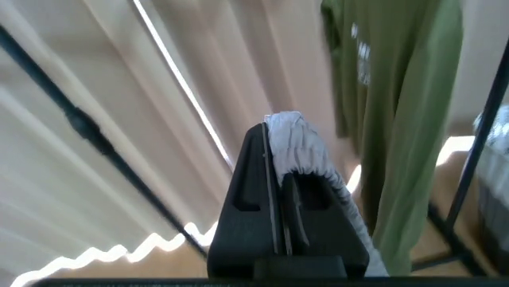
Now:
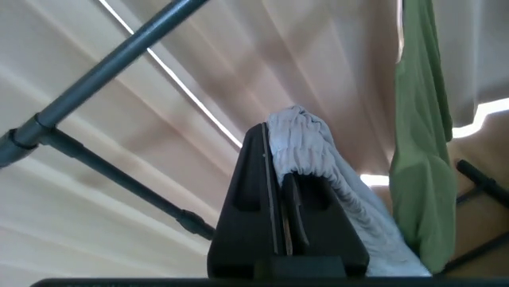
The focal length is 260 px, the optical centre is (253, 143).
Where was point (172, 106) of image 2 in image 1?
[113, 11]
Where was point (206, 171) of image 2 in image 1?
[142, 106]
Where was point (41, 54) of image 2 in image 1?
out of view
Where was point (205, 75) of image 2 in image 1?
out of view
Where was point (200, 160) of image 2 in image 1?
[137, 90]
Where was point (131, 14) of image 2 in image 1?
out of view
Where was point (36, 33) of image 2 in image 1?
out of view
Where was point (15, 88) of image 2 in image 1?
out of view
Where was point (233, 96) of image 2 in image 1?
[184, 24]
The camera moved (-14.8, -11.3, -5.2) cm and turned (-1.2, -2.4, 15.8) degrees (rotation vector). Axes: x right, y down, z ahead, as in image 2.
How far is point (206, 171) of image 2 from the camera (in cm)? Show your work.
In image 1: (142, 106)
Lens distortion: small
Without the rotation = (142, 106) rotated by (1.2, 2.4, -15.8) degrees = (148, 131)
Shift in x = 148 - 206 = -58 px
Pixels from centre = 148 - 253 = -105 px
Depth = (focal length * move right - pixels from centre * move ahead) / shift = (260 * (-14.8) - (-105) * (-5.2)) / (-58) = (-3848 - 546) / (-58) = -4394 / (-58) = 75.8 cm
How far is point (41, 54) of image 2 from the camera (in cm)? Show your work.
In image 1: out of view, so can't triangulate
Estimated depth ≈ 46.0 cm
